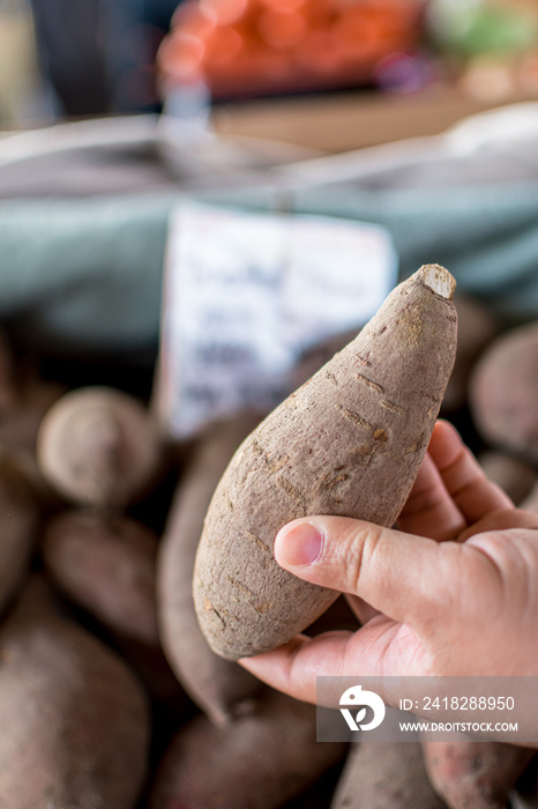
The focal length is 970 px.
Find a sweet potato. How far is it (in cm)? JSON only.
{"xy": [326, 466], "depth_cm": 31.5}
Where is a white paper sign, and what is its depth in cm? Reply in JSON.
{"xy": [256, 303], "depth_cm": 52.8}
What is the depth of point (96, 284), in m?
0.553
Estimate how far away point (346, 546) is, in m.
0.306
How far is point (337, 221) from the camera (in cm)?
53.4
